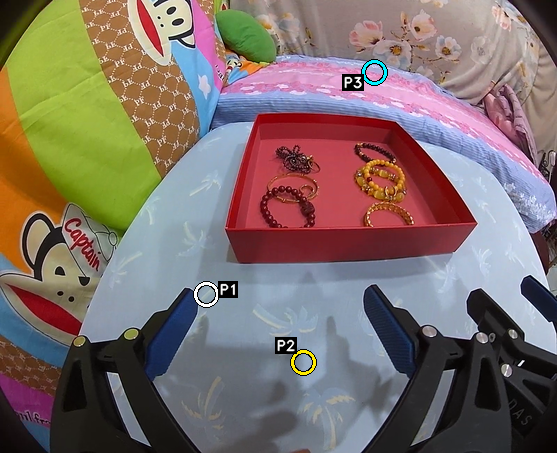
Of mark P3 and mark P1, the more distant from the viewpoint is mark P3.
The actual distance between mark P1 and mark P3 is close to 107.4 centimeters.
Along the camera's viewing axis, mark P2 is 13.5 centimeters out.
